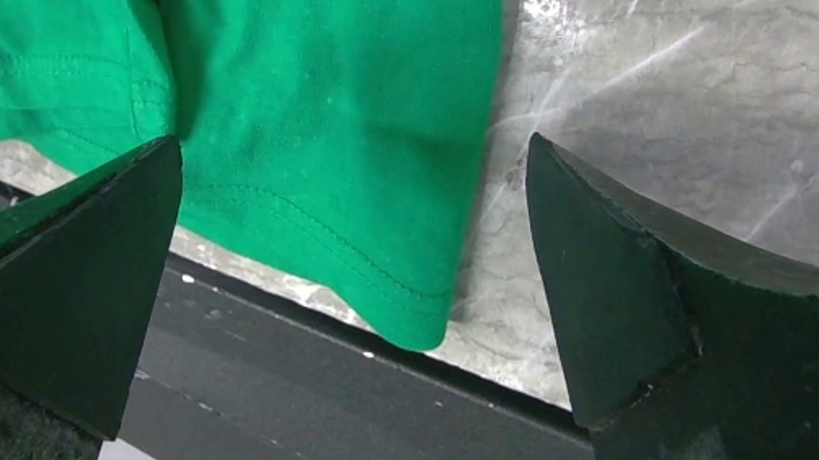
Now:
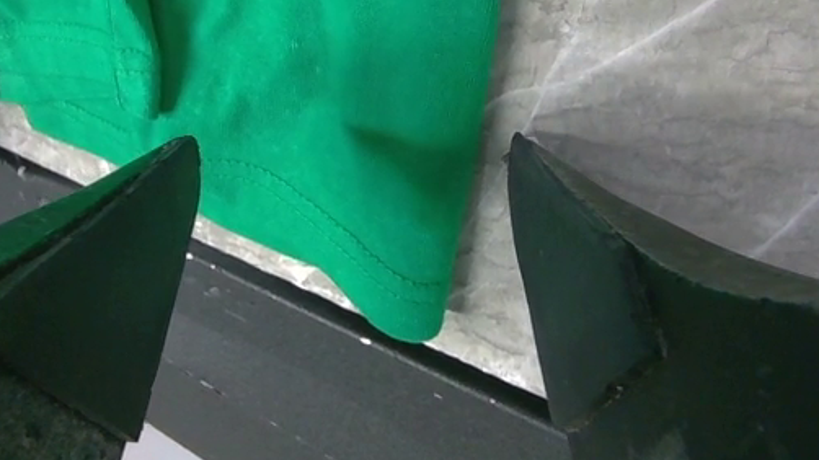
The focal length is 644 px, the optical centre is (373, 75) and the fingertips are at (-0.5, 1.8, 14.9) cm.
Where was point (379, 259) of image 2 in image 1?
[388, 274]
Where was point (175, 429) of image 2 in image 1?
[170, 454]
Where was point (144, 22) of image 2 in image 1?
[162, 56]
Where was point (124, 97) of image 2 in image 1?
[140, 126]
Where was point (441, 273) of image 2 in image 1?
[446, 285]
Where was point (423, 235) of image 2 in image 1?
[430, 249]
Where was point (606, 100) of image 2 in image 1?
[595, 124]
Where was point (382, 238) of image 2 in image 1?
[391, 254]
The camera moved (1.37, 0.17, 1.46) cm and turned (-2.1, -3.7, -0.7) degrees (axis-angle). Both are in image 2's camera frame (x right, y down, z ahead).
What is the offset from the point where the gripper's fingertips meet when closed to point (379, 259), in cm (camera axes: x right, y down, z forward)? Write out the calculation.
Match in image 1: (388, 274)
Lens distortion: small
With the camera's turn undone = (388, 274) rotated by (2.1, 3.7, 0.7) degrees = (427, 249)
Shift in x = 427 − 379 = 48 px
Pixels from centre = 427 − 373 = 54 px
Depth = (focal length × move right − pixels from centre × move ahead) / shift = (644 × 1.37 − 54 × 1.46) / 48 = (882.28 − 78.84) / 48 = 803.44 / 48 = 16.7 cm
Right of the camera = (x − centre x) × depth / focal length = (379 − 373) × 16.7 / 644 = 0.2 cm
Down from the camera = (y − centre y) × depth / focal length = (259 − 75) × 16.7 / 644 = 4.8 cm
From the fingertips = (right, down, depth) − fingertips = (0.2, 4.8, 16.7) − (-0.5, 1.8, 14.9) = (0.7, 3.0, 1.8) cm
Between the fingers? no
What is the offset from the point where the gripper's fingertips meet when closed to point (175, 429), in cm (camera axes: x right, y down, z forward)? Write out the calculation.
Match in image 1: (170, 454)
Lens distortion: small
With the camera's turn undone = (170, 454) rotated by (2.1, 3.7, 0.7) degrees = (214, 414)
Shift in x = 214 − 175 = 39 px
Pixels from centre = 214 − 373 = -159 px
Depth = (focal length × move right − pixels from centre × move ahead) / shift = (644 × 1.37 − (-159) × 1.46) / 39 = (882.28 − (-232.14)) / 39 = 1114.42 / 39 = 28.6 cm
Right of the camera ≈ -8.9 cm
Down from the camera ≈ 16.0 cm
From the fingertips = (right, down, depth) − fingertips = (-8.9, 16.0, 28.6) − (-0.5, 1.8, 14.9) = (-8.4, 14.2, 13.7) cm
Between the fingers? no
